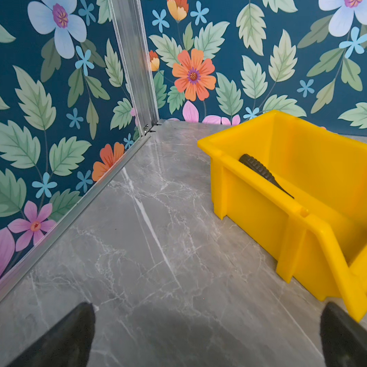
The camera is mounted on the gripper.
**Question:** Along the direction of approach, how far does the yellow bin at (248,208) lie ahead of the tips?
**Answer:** Roughly 126 mm ahead of the tips.

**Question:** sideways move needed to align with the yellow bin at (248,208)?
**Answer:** Something like 38 mm to the right.

